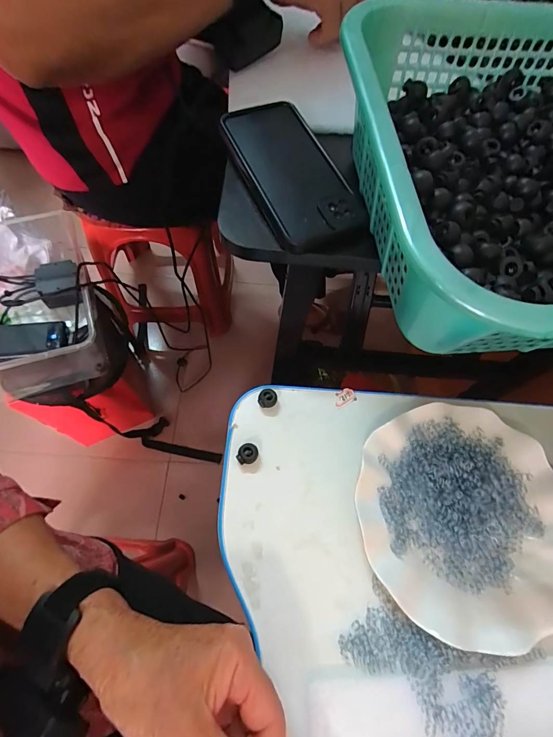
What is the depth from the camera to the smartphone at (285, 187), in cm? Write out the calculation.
Opposite edges: (250, 107), (333, 246)
Real size parallel to the image plane ≈ 14.2 cm
Size in the image = √((333 - 250)² + (246 - 107)²) = 162 px
Focal length ≈ 360 px
Depth = focal length · real size / size in the image = 360 · 14.2 / 162 = 31.6 cm
